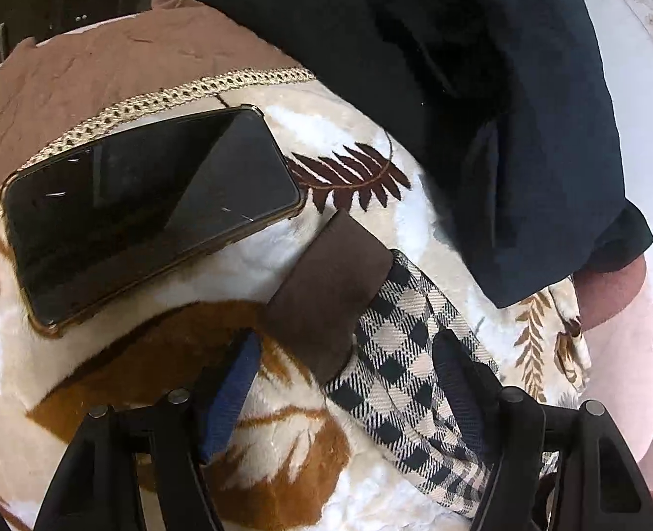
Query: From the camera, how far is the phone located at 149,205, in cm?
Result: I'd estimate 12.2 cm.
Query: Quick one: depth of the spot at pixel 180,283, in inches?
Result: That's 4.8 in.
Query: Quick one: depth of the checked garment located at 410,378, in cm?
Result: Depth: 15.4 cm.
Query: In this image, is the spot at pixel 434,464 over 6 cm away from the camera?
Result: Yes
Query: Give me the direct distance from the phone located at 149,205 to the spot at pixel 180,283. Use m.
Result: 0.039 m
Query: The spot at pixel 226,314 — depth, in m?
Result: About 0.130 m from the camera.
